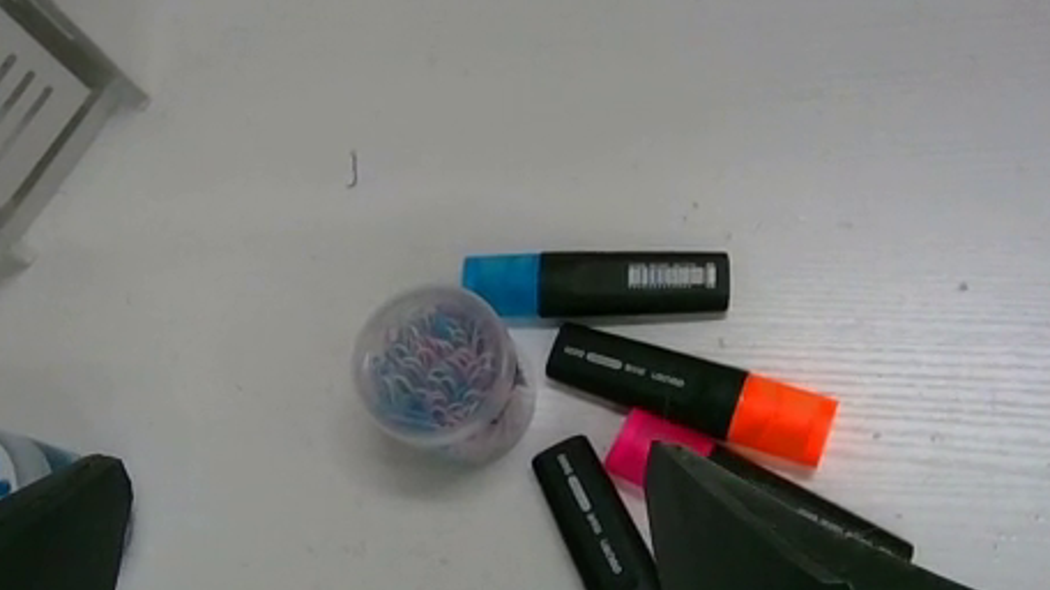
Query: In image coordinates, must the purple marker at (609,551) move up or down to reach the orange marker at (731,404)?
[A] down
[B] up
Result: B
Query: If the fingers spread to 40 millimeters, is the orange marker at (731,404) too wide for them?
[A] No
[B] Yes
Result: A
